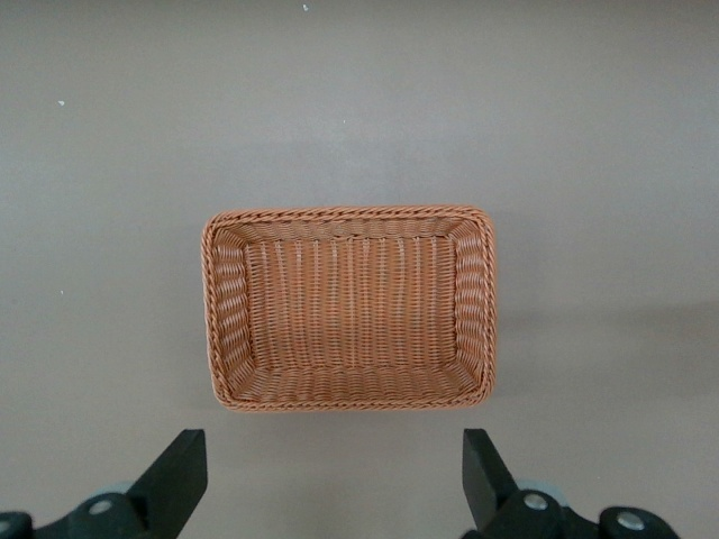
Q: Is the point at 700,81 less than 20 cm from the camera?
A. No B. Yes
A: A. No
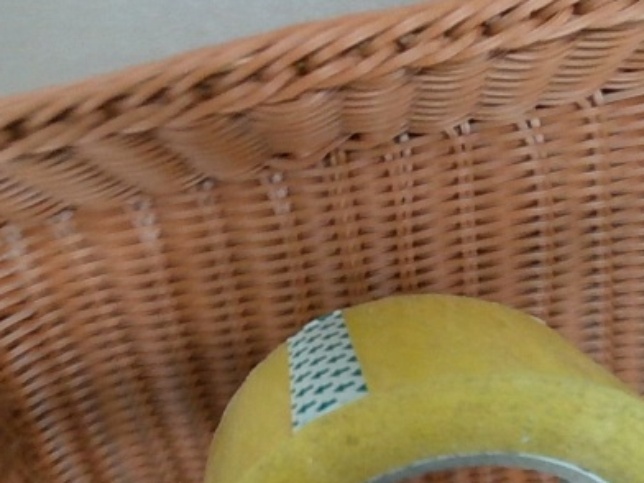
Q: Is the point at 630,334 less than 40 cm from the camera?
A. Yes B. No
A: A. Yes
